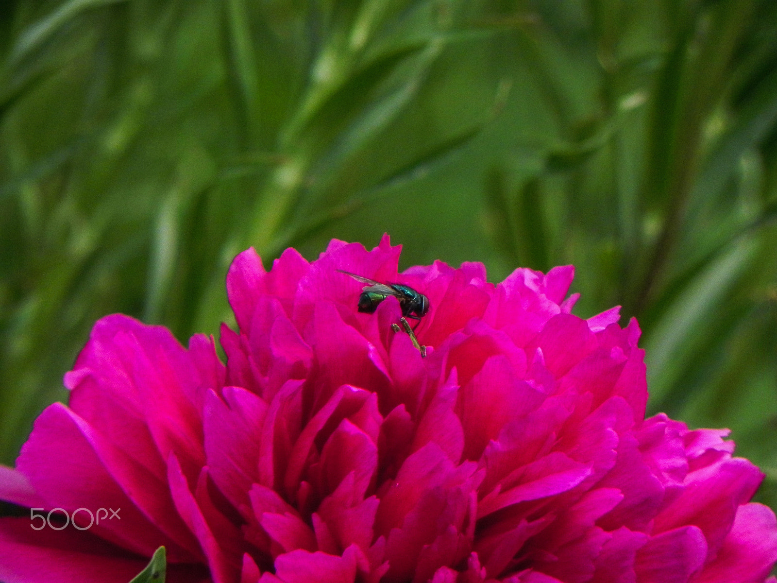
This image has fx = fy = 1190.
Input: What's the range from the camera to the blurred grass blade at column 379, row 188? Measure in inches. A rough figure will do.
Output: 9 inches
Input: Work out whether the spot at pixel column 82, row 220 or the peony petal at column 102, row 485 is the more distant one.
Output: the spot at pixel column 82, row 220
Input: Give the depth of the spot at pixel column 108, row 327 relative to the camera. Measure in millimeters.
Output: 153 millimeters
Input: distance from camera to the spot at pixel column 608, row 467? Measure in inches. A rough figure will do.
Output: 5 inches
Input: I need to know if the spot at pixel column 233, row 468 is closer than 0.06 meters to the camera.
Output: no
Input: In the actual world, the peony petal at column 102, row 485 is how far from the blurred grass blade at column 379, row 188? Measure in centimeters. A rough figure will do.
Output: 11 centimeters
